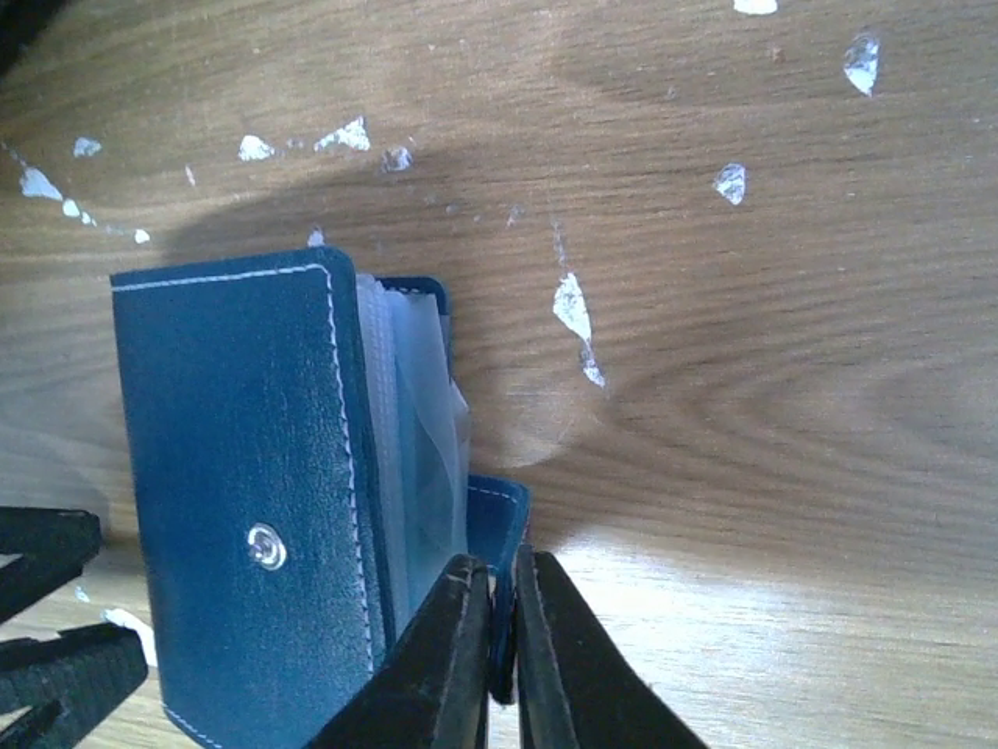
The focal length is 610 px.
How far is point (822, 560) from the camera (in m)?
0.11
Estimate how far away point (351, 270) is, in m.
0.10
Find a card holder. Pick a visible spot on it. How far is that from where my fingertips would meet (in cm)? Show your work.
Where the fingertips would meet: pixel (504, 586), depth ≈ 9.6 cm
Card holder: pixel (297, 412), depth ≈ 10.2 cm
Ahead = object depth - fingertip depth = 10.2 - 9.6 = 0.6 cm
Right of the fingertips ≈ -3.5 cm
Down from the fingertips ≈ -2.7 cm
Distance = √(ahead² + right² + down²) = √(0.6² + (-3.5)² + (-2.7)²) = 4.5 cm
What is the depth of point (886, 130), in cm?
10.1
